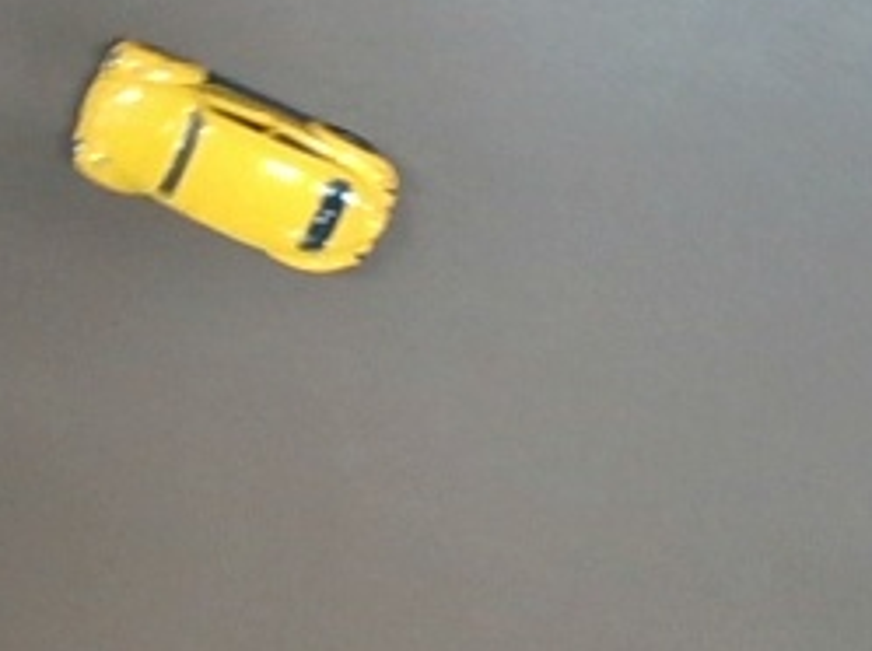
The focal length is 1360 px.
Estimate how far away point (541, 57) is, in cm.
44.2
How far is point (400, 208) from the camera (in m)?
0.457
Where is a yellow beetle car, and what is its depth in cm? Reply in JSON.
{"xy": [169, 131], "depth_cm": 42.0}
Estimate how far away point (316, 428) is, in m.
0.476
